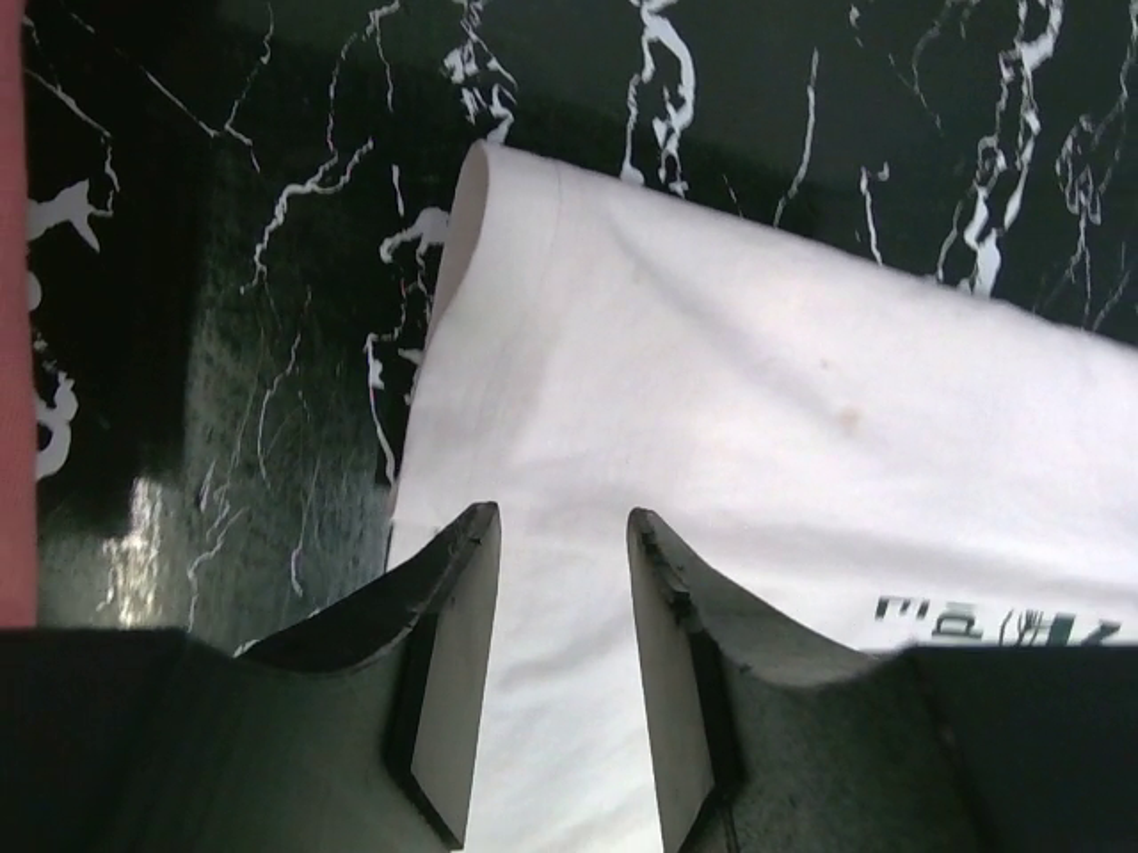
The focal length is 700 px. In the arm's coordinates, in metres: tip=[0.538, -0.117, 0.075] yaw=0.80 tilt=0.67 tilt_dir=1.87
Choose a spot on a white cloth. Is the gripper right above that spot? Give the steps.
White cloth: at (859, 434)
Spot straight below the gripper: (497, 449)
Gap right in the picture ≈ 0.132 m
Gap up in the picture ≈ -0.008 m, ignoring height (the point only appears above the landing spot because of the viewpoint)
Picture right, in the arm's axes = (cos(yaw), sin(yaw)) = (cos(0.80), sin(0.80)) = (0.697, 0.717)
Picture up, in the arm's axes = (-sin(yaw), cos(yaw)) = (-0.717, 0.697)
Move = gap right × picture right + gap up × picture up = 0.132 × (0.697, 0.717) + (-0.008) × (-0.717, 0.697) = (0.098, 0.089) m
New position = tip + move = (0.538, -0.117) + (0.098, 0.089) = (0.636, -0.028) m
Length of the move = √(0.098² + 0.089²) = 0.132 m
Lined up (within 0.02 m)? 0.132 ≥ 0.02, so no
